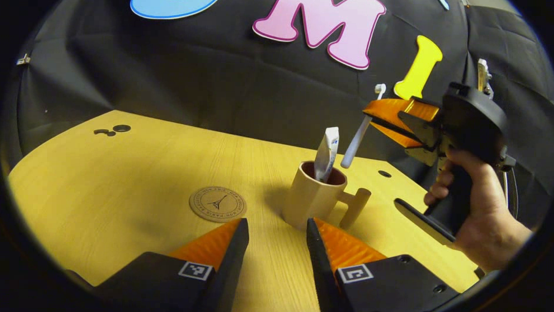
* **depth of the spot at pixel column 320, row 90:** 20 in
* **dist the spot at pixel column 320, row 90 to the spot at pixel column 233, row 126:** 11 in
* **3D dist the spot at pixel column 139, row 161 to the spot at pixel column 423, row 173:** 44 in
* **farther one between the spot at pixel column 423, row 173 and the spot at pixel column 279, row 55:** the spot at pixel column 423, row 173
